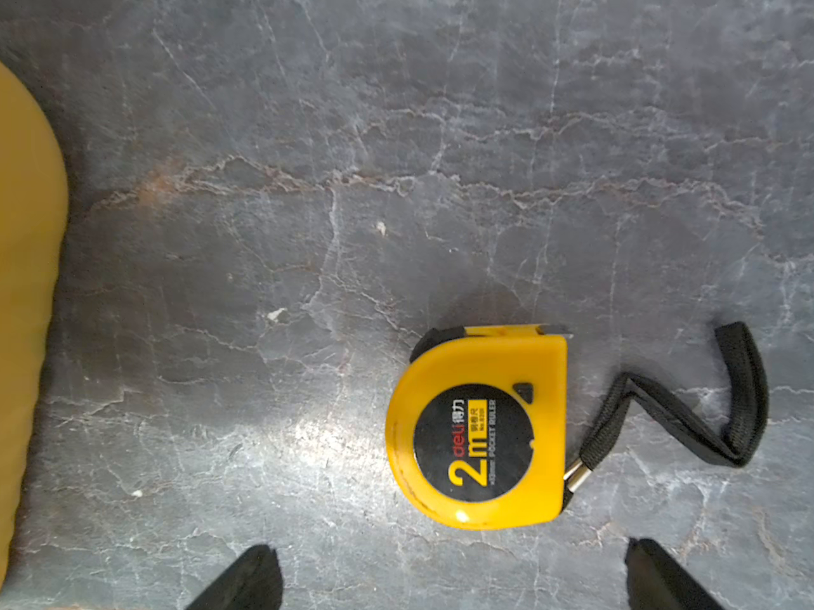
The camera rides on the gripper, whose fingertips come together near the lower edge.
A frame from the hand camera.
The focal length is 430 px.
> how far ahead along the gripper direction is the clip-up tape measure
4 centimeters
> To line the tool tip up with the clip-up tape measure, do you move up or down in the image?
Up
